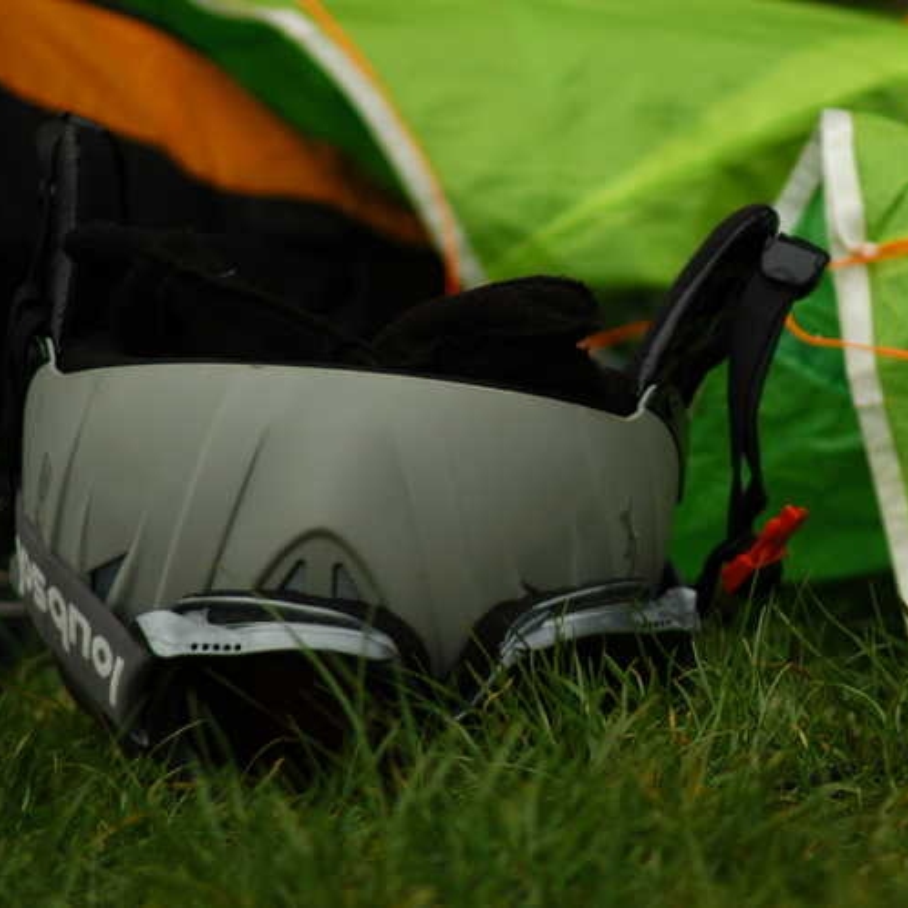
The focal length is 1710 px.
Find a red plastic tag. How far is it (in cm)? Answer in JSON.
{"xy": [764, 547], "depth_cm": 71.1}
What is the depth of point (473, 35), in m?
0.958
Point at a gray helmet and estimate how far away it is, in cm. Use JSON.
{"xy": [340, 460], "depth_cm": 59.8}
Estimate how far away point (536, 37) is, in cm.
96.1
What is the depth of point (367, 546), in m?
0.603
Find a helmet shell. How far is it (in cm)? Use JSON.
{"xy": [338, 487], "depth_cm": 59.8}
